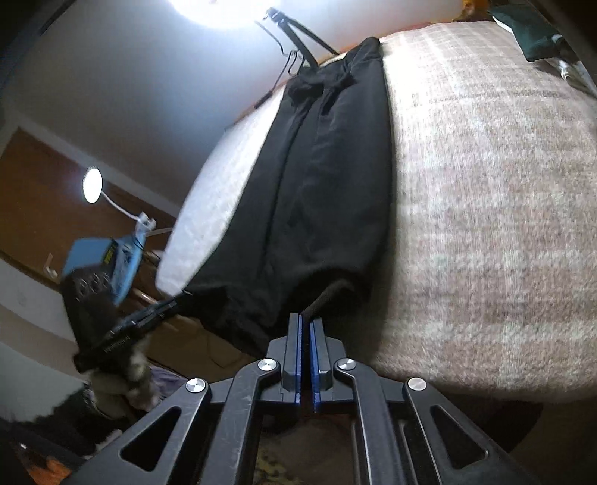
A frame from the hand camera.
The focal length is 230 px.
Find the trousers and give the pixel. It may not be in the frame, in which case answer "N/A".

[321, 179]

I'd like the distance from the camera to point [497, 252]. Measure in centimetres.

Around 9.9 cm.

